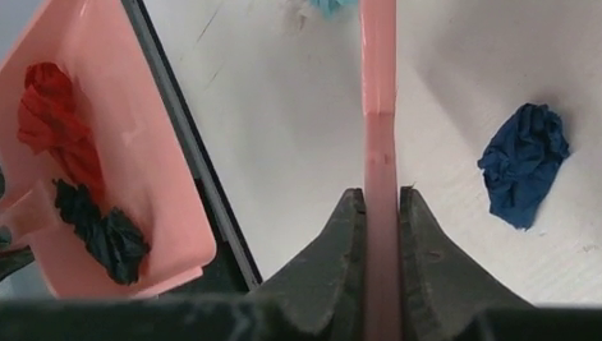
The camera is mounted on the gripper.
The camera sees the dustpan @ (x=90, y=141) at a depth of 11.8 inches.
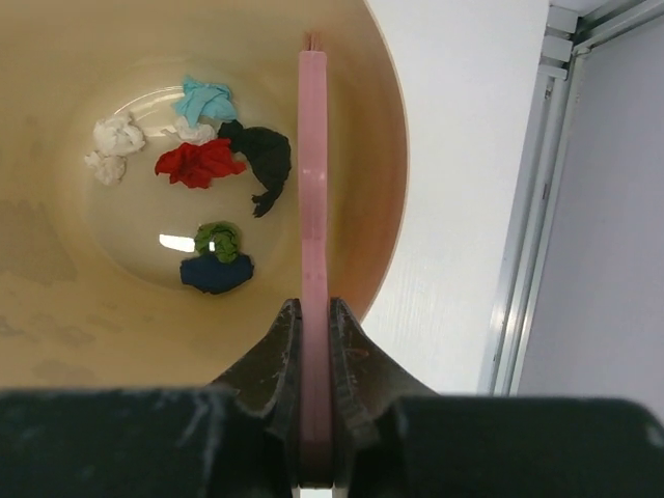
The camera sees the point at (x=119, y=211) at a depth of 12.9 inches.
